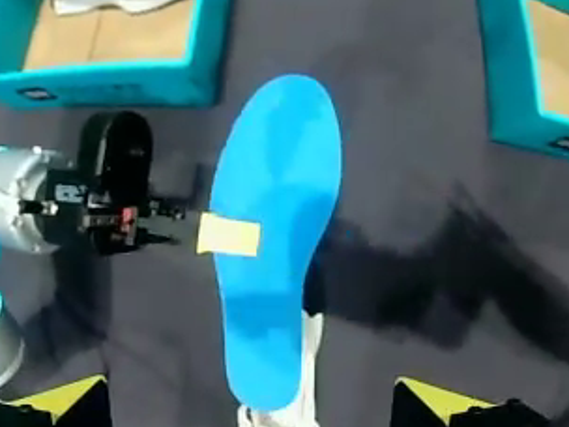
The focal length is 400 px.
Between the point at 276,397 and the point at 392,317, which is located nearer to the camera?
the point at 276,397

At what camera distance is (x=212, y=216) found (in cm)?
25.9

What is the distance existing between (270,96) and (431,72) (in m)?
0.367

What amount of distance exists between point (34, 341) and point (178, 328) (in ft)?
0.871

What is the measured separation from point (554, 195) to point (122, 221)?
23.68 inches

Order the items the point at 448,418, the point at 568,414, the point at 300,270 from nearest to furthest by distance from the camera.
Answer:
the point at 448,418, the point at 300,270, the point at 568,414

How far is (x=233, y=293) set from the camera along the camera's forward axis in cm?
27.3

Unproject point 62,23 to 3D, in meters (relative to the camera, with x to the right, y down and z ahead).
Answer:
(-0.373, -0.339, 0.547)

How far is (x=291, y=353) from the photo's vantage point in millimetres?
270

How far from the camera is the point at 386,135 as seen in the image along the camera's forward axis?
0.530m

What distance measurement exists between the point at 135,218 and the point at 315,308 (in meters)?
0.319

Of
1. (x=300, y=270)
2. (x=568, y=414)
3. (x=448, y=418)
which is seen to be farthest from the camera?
(x=568, y=414)

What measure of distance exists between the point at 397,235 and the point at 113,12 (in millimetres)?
563

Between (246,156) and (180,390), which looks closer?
(246,156)

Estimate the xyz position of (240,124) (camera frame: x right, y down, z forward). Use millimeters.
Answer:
(-31, -65, 283)

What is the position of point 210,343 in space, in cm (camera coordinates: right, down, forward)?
(-10.1, 18.0, 52.0)

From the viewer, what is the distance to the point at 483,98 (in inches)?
20.85

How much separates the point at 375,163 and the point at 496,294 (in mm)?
264

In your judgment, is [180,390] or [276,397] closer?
[276,397]

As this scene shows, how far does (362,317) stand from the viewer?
517mm

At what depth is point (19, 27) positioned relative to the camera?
0.508 meters

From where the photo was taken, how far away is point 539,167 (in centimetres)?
52.1

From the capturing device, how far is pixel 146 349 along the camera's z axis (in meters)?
0.522
